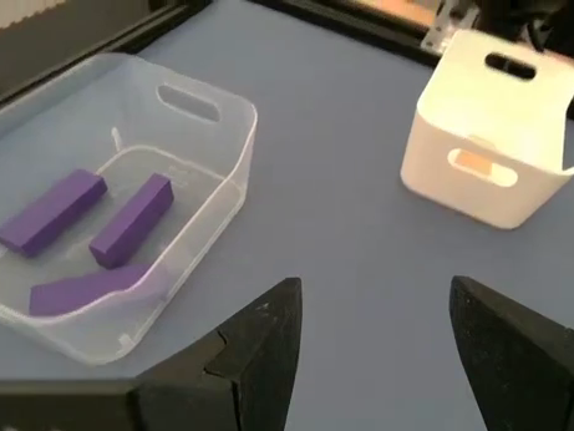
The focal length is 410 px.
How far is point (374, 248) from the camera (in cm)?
33.2
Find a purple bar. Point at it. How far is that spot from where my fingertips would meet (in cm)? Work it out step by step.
Where the fingertips would meet: pixel (375, 298), depth ≈ 11.0 cm
Purple bar: pixel (54, 212), depth ≈ 28.0 cm
Forward = object depth − fingertip depth = 28.0 − 11.0 = 17.0 cm
Right of the fingertips ≈ -20.9 cm
Down from the fingertips ≈ -3.0 cm
Straight-line distance = √(forward² + right² + down²) = √(17.0² + (-20.9)² + (-3.0)²) = 27.1 cm
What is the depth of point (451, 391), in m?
0.27
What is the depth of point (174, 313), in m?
0.27
